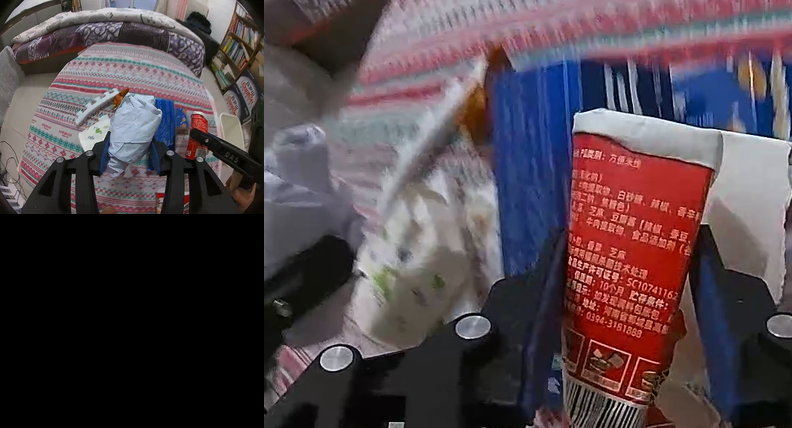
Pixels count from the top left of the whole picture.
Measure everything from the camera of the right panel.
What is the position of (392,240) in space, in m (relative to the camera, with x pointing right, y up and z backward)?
(-0.078, -0.017, -0.255)

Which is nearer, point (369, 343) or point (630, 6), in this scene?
point (630, 6)

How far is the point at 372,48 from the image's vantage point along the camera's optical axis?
0.476 metres

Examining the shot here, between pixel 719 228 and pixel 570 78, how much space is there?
0.075 m

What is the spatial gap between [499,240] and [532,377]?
13.2 centimetres

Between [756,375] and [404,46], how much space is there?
43.2 cm

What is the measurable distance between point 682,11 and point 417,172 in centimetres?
20.8

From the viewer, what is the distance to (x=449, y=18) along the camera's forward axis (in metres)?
0.376

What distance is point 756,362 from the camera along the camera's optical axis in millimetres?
69

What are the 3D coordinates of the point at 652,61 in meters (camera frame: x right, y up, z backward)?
(0.063, 0.078, -0.220)

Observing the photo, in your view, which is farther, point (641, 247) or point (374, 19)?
point (374, 19)

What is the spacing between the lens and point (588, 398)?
0.357ft

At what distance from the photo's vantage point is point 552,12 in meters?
0.283

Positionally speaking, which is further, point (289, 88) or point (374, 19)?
point (289, 88)

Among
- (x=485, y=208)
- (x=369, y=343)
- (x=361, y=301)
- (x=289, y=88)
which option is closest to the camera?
(x=485, y=208)

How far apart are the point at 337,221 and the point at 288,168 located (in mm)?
27

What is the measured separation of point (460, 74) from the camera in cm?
33.4

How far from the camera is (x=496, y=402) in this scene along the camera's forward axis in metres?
0.071

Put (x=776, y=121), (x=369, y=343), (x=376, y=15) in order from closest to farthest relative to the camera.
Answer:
(x=776, y=121), (x=369, y=343), (x=376, y=15)

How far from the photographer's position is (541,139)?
17.3 centimetres

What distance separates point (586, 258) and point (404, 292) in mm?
160

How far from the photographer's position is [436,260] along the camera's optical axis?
9.31 inches

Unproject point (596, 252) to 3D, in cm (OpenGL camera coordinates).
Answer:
(1.5, -0.9, -10.5)
